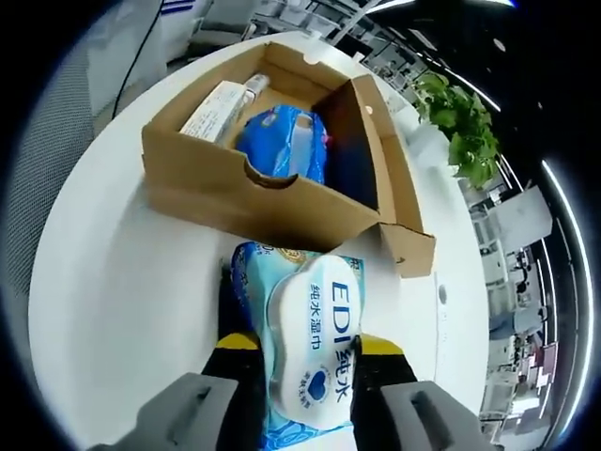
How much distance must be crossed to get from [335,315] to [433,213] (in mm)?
450

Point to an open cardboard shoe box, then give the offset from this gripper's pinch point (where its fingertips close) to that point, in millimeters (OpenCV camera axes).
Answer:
[272, 202], offset (-34, -78, -13)

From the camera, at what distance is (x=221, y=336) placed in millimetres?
126

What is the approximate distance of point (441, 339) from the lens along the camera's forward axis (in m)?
0.28

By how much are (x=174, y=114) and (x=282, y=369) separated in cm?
15.5

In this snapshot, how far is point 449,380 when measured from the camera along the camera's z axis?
0.27m

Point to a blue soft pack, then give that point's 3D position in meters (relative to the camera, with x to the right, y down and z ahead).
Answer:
[280, 140], at (-0.023, -0.078, 0.138)

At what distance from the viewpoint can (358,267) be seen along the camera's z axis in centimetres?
13.6

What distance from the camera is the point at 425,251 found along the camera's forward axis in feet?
0.48

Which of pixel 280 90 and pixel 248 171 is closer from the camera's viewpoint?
pixel 248 171

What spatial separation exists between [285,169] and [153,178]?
0.09 metres

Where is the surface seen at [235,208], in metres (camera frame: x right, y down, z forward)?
(-0.049, -0.022, 0.121)

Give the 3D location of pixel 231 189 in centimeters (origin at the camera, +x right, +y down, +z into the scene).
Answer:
(-4.5, -3.0, 10.4)

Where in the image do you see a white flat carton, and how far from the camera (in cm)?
(214,109), 11.5 cm

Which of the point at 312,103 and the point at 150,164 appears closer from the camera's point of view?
the point at 150,164

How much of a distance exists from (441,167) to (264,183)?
95.3cm

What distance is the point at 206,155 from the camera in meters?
0.08

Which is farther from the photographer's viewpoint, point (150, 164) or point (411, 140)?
point (411, 140)

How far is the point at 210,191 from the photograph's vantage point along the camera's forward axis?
0.347ft

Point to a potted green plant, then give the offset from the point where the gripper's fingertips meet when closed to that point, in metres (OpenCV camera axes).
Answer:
(460, 122), offset (0.390, -0.373, 0.217)

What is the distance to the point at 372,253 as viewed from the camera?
24.4 centimetres
